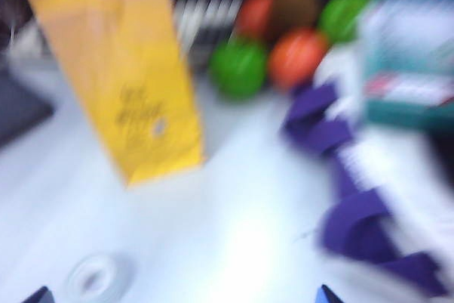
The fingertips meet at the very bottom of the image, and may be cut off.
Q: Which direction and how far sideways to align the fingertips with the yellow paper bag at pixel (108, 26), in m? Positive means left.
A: 0.079
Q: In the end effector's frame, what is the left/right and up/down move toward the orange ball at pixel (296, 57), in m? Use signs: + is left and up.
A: -0.100, -0.036
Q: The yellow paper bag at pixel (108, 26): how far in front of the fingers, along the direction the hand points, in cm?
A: 21.4
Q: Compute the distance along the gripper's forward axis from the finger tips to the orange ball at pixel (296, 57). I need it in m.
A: 0.373
